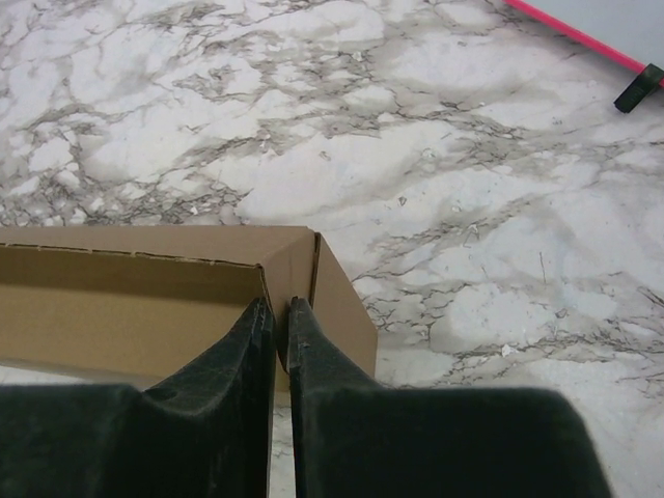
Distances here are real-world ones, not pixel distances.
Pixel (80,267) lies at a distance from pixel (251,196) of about 201 millimeters.
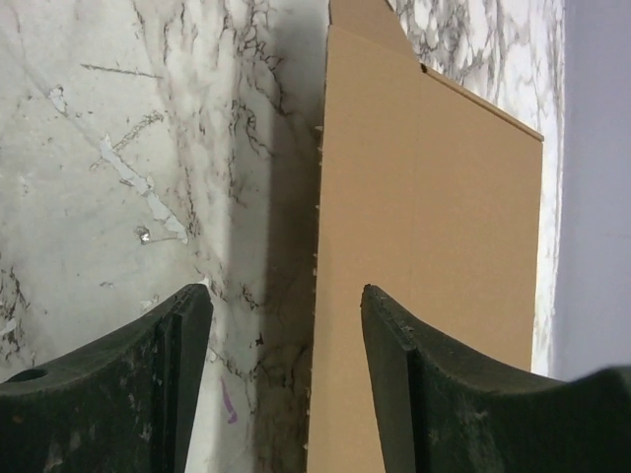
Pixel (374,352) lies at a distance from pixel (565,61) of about 647 millimeters.
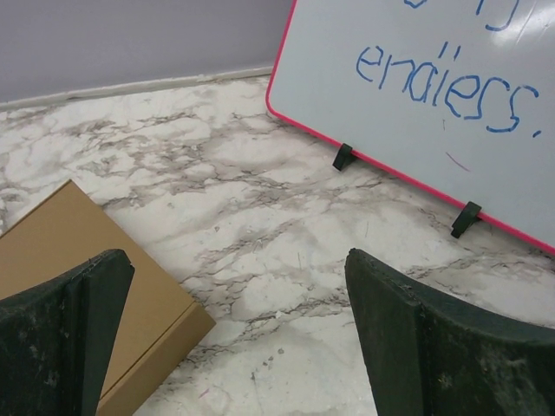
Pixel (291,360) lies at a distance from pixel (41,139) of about 558 millimeters.
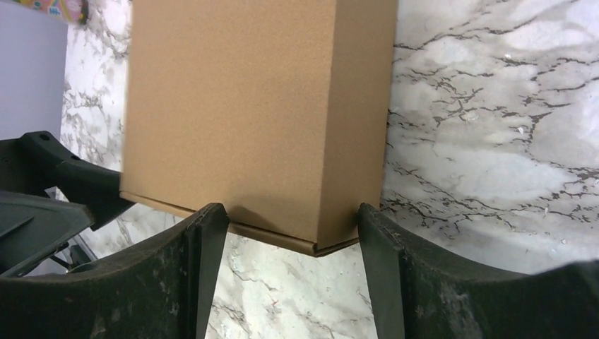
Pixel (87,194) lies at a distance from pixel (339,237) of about 237 millimeters.
